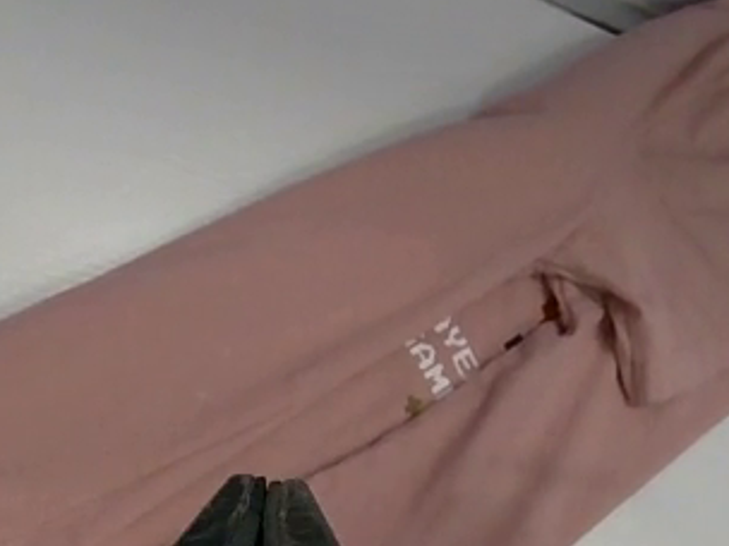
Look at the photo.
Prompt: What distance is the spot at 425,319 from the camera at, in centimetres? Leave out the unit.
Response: 49.3

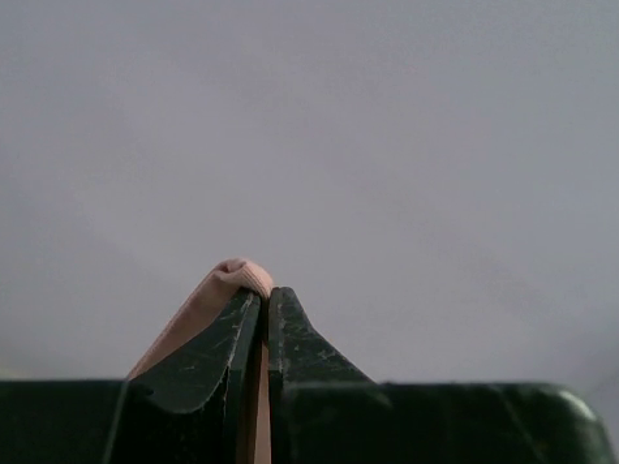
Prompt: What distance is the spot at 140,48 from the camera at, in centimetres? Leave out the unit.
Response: 49.2

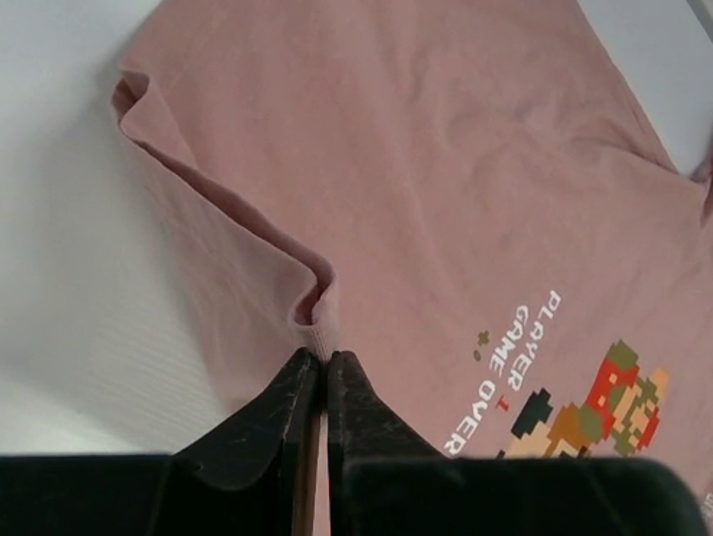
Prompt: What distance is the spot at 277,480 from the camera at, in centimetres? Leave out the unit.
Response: 7.0

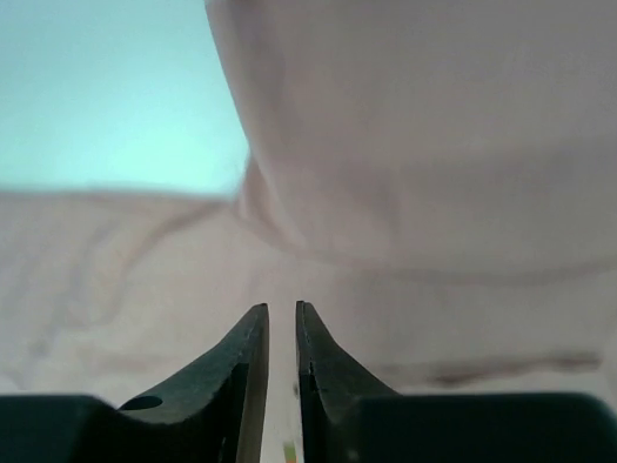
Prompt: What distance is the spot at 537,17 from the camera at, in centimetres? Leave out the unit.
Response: 18.1

